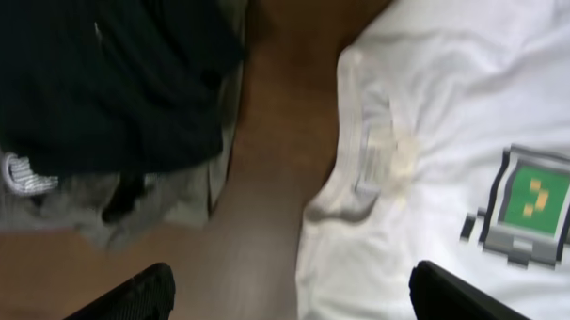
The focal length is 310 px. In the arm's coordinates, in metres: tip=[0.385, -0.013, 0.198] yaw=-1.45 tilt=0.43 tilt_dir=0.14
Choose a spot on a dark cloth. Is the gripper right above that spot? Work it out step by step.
Dark cloth: at (109, 67)
Going straight down, the gripper lands at: (292, 197)
Offset right in the image ≈ -0.120 m
Offset up in the image ≈ 0.095 m
Image right, in the arm's axes = (cos(yaw), sin(yaw)) = (cos(-1.45), sin(-1.45)) = (0.121, -0.993)
Image up, in the arm's axes = (-sin(yaw), cos(yaw)) = (0.993, 0.121)
Move = offset right × image right + offset up × image up = -0.120 × (0.121, -0.993) + 0.095 × (0.993, 0.121) = (0.080, 0.131) m
Goal = tip + move = (0.385, -0.013) + (0.080, 0.131) = (0.465, 0.118) m
Distance to move = √(0.080² + 0.131²) = 0.153 m
Lined up (within 0.02 m)? 0.153 ≥ 0.02, so no
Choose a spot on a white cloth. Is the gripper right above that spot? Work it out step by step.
White cloth: at (465, 71)
Going straight down, the gripper lands at: (292, 197)
Offset right in the image ≈ 0.162 m
Offset up in the image ≈ 0.124 m
Image right, in the arm's axes = (cos(yaw), sin(yaw)) = (cos(-1.45), sin(-1.45)) = (0.121, -0.993)
Image up, in the arm's axes = (-sin(yaw), cos(yaw)) = (0.993, 0.121)
Move = offset right × image right + offset up × image up = 0.162 × (0.121, -0.993) + 0.124 × (0.993, 0.121) = (0.143, -0.146) m
Goal = tip + move = (0.385, -0.013) + (0.143, -0.146) = (0.528, -0.159) m
Distance to move = √(0.143² + (-0.146)²) = 0.204 m
Lined up (within 0.02 m)? 0.204 ≥ 0.02, so no
